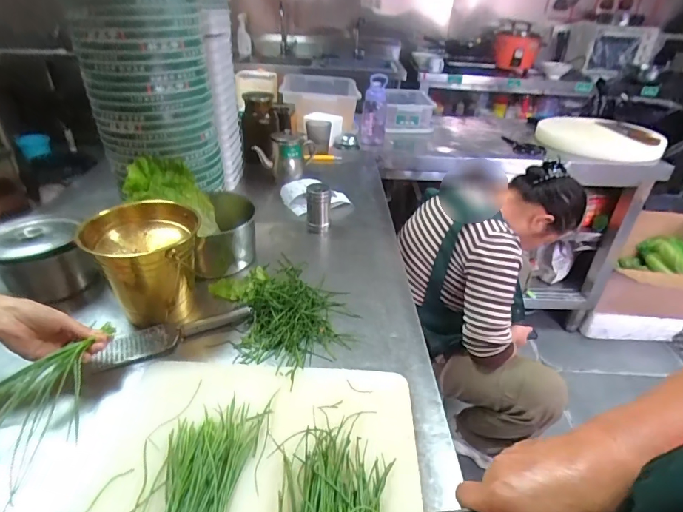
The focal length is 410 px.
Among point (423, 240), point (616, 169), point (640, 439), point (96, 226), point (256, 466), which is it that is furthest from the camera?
point (616, 169)

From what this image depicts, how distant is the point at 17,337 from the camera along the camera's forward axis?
49.0 centimetres

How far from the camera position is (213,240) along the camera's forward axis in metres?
0.689

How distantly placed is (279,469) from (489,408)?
2.459 ft

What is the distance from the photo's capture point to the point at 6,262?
2.097 ft

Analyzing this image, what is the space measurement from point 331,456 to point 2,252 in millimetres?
606

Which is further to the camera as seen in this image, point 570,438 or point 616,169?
point 616,169

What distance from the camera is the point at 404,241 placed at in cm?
111.5

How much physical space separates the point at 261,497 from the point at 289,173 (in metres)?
0.843

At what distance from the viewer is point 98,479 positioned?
1.360 feet

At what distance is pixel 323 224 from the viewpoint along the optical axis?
33.43 inches

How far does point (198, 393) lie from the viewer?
0.490 m

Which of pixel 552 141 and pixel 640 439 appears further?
pixel 552 141

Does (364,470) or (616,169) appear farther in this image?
(616,169)

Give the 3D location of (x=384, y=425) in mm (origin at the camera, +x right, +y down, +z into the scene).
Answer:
(48, 189, 463)

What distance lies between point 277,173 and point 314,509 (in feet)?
2.849

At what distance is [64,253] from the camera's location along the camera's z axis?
666 mm

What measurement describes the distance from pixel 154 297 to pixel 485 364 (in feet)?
2.445

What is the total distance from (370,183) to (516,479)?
110.8cm

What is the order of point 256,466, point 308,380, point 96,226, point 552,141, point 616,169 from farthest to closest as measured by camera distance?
point 552,141 > point 616,169 > point 96,226 > point 308,380 > point 256,466

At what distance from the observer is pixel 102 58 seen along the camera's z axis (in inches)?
30.15

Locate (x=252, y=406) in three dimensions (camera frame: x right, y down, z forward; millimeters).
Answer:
(-103, 174, 478)

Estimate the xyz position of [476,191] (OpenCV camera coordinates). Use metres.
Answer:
(0.434, -0.208, 1.327)
